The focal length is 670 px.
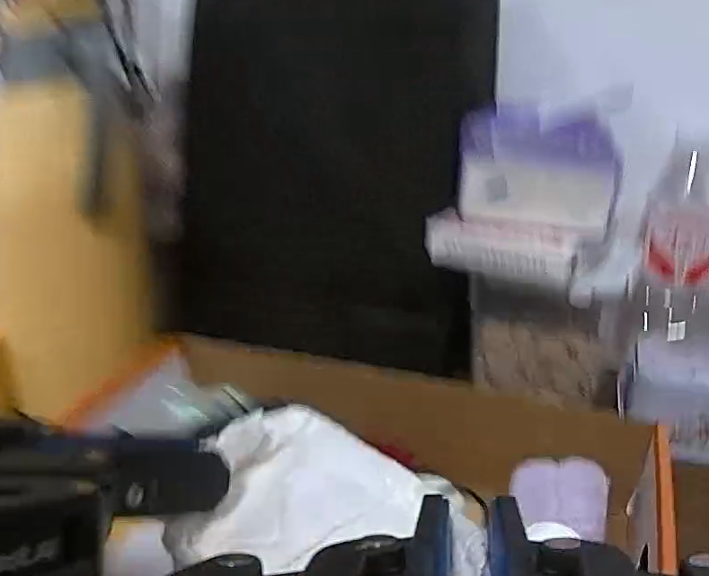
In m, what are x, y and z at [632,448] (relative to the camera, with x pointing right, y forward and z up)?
(0.158, 0.351, -0.092)

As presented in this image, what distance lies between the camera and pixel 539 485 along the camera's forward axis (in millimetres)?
338

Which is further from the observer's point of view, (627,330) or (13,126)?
(627,330)

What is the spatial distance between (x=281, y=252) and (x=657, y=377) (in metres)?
0.304

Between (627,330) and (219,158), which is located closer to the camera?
(627,330)

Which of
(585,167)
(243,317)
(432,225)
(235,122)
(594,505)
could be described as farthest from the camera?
(243,317)

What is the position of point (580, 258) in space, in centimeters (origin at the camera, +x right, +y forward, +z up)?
(14.0, 40.1, 2.0)

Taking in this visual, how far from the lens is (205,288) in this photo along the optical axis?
584 millimetres

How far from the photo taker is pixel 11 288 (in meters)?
0.440

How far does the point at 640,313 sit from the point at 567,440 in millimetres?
167

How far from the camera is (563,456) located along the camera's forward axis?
367mm

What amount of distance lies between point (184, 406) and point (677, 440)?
13.27 inches

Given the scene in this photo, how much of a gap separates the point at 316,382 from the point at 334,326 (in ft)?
0.399

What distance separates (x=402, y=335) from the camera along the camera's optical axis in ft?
1.682

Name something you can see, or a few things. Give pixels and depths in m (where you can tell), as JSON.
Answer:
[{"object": "black paper bag", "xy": [341, 165], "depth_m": 0.493}, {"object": "cloth", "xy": [323, 489]}, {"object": "box", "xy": [651, 498]}]

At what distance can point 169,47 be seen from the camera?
621 mm

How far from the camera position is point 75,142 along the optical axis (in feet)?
1.379

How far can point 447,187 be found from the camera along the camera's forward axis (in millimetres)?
459
